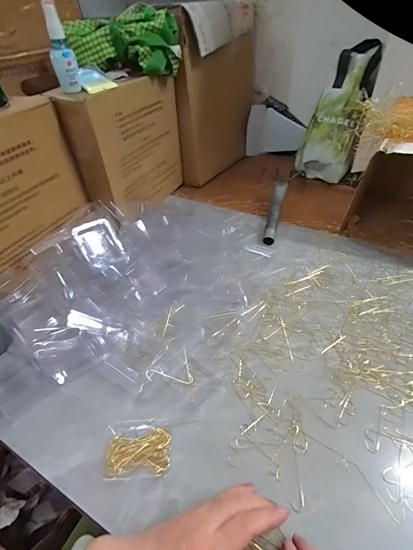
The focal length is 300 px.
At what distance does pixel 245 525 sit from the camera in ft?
0.824

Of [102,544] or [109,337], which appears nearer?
[102,544]

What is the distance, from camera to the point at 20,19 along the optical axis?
608mm

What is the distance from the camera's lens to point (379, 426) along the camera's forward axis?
14.06 inches

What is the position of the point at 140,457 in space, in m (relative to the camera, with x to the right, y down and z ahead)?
(-0.074, 0.204, 0.338)

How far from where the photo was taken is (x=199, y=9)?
638 mm

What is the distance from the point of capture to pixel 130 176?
653 mm

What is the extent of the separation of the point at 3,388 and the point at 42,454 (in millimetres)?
123

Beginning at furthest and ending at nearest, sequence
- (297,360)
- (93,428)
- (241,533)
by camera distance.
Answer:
(297,360) → (93,428) → (241,533)

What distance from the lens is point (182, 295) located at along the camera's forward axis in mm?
507

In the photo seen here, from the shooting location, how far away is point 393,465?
32.6cm

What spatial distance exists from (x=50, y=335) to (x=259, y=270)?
1.203ft

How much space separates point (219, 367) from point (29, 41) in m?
0.767

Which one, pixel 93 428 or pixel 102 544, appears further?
pixel 93 428

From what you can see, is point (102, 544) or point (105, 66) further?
point (105, 66)

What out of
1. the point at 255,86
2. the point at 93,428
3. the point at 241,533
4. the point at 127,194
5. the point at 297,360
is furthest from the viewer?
the point at 255,86

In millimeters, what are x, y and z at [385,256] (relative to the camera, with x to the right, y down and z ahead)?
(344, -35, 583)

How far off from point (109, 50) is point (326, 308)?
64.3 cm

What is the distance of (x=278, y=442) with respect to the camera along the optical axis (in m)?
0.349

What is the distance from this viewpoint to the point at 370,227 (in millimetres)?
669

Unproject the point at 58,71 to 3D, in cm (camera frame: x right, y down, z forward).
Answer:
(-25.3, -34.8, 51.6)

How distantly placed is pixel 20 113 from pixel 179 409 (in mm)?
513

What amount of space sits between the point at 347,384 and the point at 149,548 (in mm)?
286
